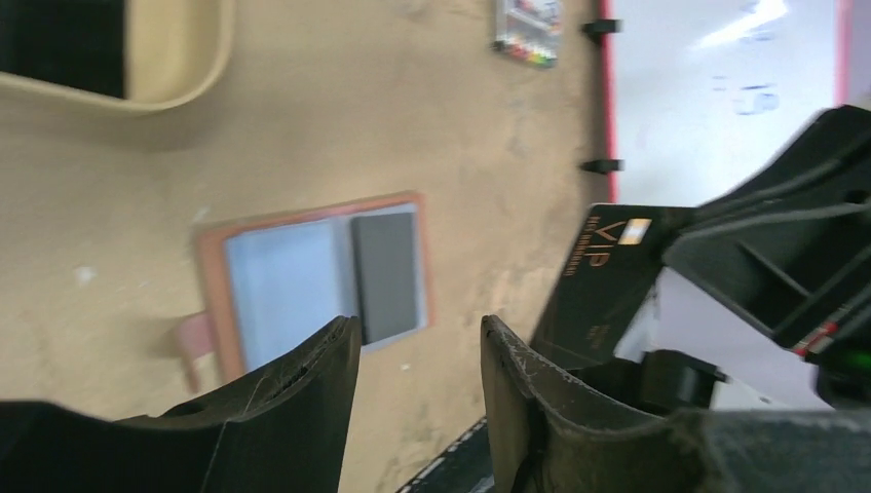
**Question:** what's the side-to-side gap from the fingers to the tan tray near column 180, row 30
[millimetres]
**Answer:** left: 115 mm

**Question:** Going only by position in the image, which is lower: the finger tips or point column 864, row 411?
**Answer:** point column 864, row 411

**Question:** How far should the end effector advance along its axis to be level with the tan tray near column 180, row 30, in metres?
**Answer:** 0.133 m

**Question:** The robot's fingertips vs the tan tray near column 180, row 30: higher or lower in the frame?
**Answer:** lower

